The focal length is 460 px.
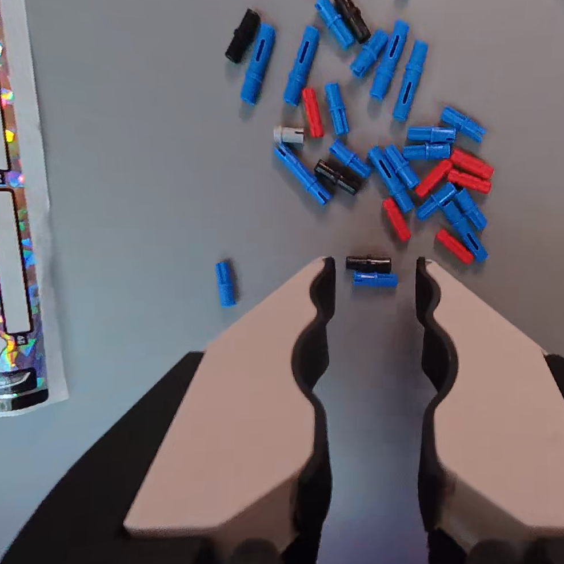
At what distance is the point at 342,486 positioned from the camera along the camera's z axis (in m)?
0.179

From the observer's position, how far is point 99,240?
18.0cm

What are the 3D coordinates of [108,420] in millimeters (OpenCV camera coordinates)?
(-63, 54, 191)

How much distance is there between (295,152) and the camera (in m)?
0.163

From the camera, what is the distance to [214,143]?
16.7 centimetres

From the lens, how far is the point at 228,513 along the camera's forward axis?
0.216 ft

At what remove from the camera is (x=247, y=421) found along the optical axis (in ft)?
0.265

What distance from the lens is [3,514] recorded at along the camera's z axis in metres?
0.205

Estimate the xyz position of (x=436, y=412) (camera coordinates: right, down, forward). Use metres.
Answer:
(0.028, 0.023, 0.076)

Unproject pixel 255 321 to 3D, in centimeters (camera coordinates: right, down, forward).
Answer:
(-0.4, 0.9, 10.7)

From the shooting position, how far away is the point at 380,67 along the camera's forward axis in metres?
0.149

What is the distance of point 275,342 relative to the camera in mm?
100
